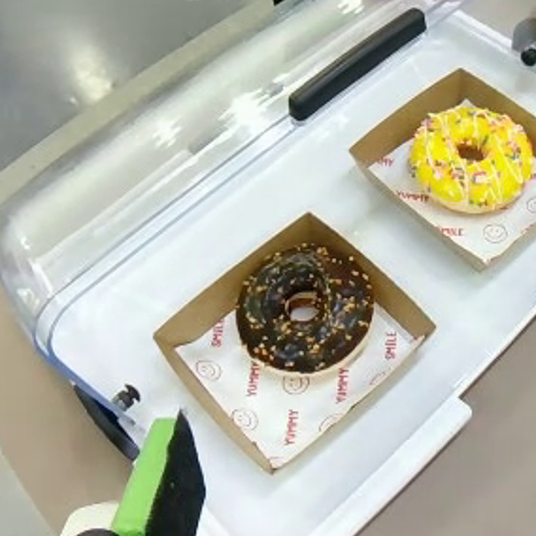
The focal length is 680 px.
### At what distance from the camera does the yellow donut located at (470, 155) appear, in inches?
It's 20.6 inches away.

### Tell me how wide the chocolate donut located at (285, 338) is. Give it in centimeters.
Somewhere near 9.0 centimeters.

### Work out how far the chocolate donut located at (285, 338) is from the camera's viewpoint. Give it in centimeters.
Roughly 44.1 centimeters from the viewpoint.

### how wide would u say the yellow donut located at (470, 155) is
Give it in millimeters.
93 millimeters

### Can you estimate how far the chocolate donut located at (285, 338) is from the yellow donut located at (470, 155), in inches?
They're about 7.9 inches apart.

